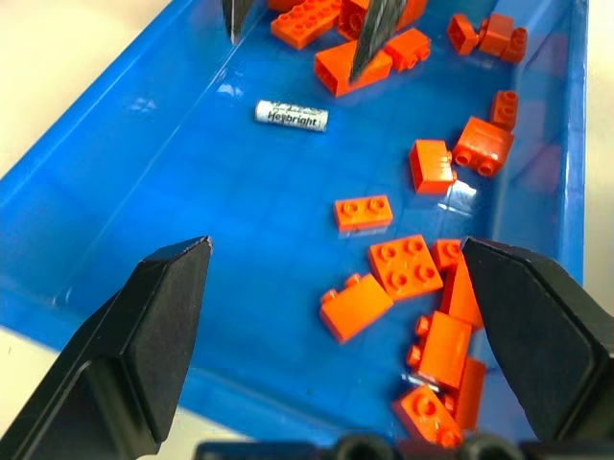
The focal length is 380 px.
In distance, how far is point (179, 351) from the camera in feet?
0.259

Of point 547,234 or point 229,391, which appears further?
point 547,234

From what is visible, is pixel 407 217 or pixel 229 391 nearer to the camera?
pixel 229 391

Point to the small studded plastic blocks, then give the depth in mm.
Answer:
(404, 267), 180 mm

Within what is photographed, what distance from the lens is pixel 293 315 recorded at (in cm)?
18.1

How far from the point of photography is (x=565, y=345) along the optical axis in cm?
6.4

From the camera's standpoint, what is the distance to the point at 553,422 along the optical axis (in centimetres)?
6.7

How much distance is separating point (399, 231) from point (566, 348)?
138mm

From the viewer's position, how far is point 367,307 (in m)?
0.170

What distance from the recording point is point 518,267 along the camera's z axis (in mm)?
78

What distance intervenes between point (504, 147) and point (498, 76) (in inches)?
3.13

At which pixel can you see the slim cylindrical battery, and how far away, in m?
[292, 115], 0.224 m

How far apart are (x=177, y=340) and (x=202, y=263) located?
24 millimetres

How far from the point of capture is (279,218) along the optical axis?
205 millimetres

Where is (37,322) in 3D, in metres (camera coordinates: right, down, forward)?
(-0.092, 0.031, 0.128)

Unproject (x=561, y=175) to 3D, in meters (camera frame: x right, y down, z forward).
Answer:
(0.108, -0.024, 0.160)

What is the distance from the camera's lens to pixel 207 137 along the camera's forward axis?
22.4cm

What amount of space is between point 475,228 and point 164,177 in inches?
6.72

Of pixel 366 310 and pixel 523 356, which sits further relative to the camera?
pixel 366 310
